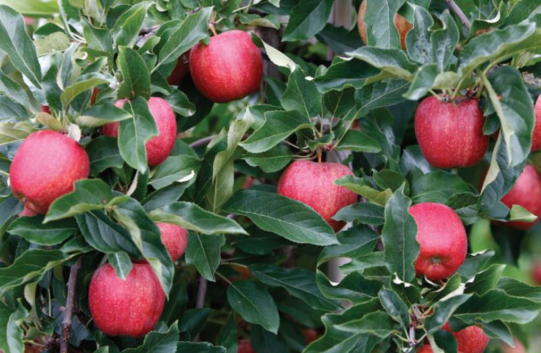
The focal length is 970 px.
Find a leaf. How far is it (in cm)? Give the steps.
Pixel: (282, 216)
Endpoints: (231, 198), (335, 238)
Size in pixels = √((335 - 231)² + (238 - 198)²) = 111 px
Actual size ≈ 10.7 cm
Distance from the camera = focal length × actual size / size in pixels = 970 × 10.7 / 111 = 93.5 cm
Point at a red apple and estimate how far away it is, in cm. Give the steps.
Pixel: (47, 169)
Endpoints: (19, 199), (73, 140)
Size in pixels = √((73 - 19)² + (199 - 140)²) = 80 px
Actual size ≈ 6.8 cm
Distance from the camera = focal length × actual size / size in pixels = 970 × 6.8 / 80 = 82.5 cm
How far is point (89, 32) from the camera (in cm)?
91.6
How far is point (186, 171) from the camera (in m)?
0.907
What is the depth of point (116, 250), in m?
0.842
